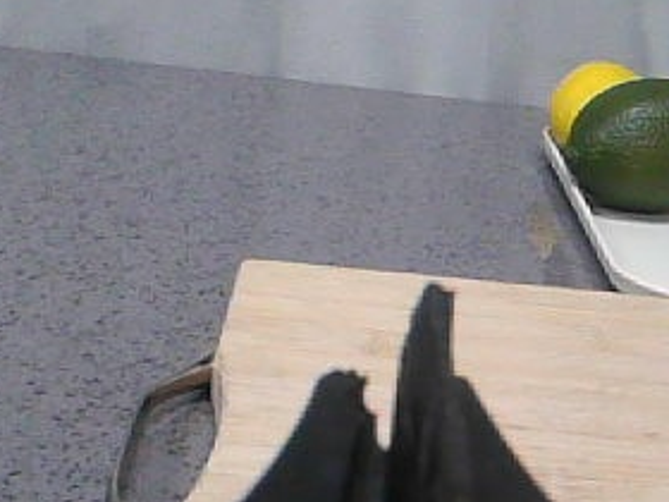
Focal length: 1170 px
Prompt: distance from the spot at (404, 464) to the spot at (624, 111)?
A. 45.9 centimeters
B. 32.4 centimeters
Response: A

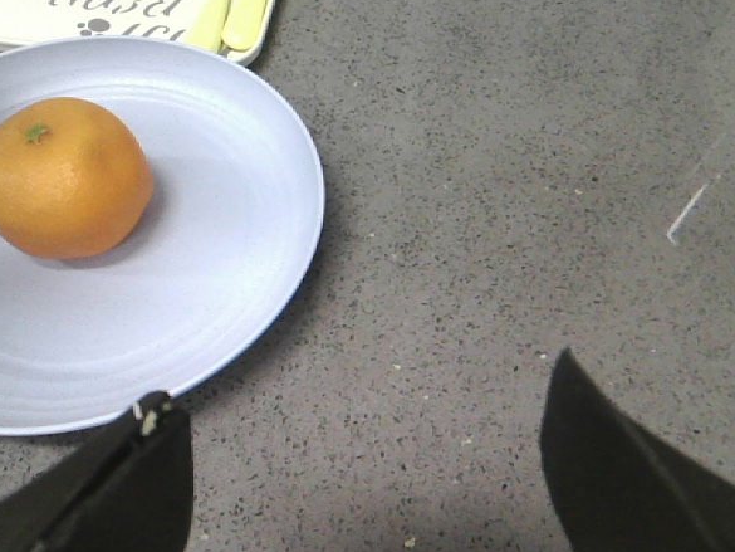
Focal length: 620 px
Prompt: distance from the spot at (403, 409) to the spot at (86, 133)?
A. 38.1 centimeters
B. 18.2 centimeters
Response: B

